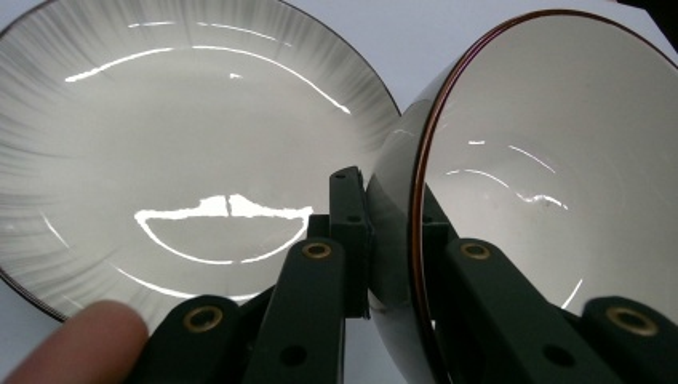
<question>What's the distance to the spot at pixel 154,45 from the camera position? Roughly is fine. Spell it out.</question>
<answer>One hundred seventy-five millimetres.</answer>
<question>camera to the spot at pixel 555,108 distance pls
Roughly is fine. Spell it out.</question>
<answer>One hundred forty-five millimetres.</answer>
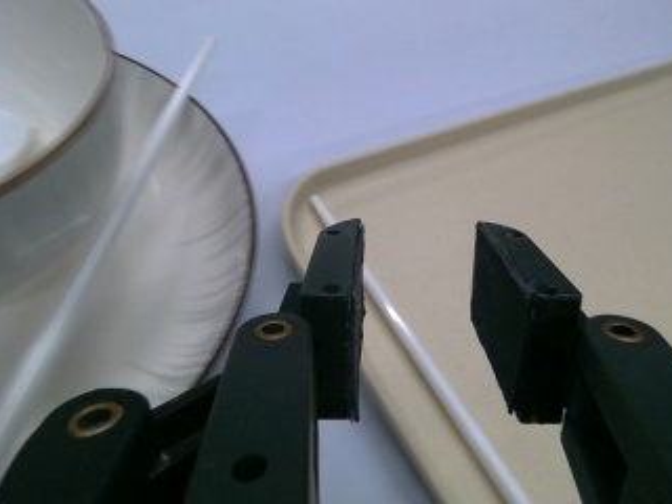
<question>What's the distance to the spot at pixel 599,150 from the camera position? Roughly is fine. Spell it out.</question>
<answer>Two hundred fifty-three millimetres.</answer>
<question>camera to the spot at pixel 332,435 distance pls
Roughly is fine. Spell it out.</question>
<answer>One hundred forty-nine millimetres.</answer>
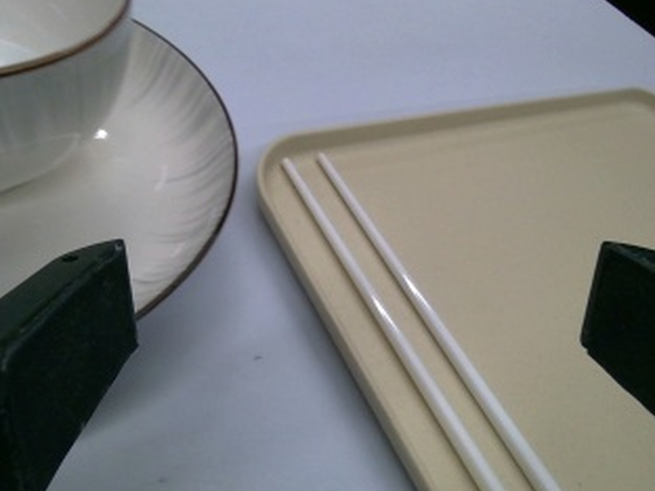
<question>What's the distance to the spot at pixel 320,393 from the camera position? Roughly is fine. Spell it out.</question>
<answer>One hundred fifty-six millimetres.</answer>
<question>camera to the spot at pixel 486,265 distance pls
Roughly is fine. Spell it out.</question>
<answer>Two hundred sixteen millimetres.</answer>
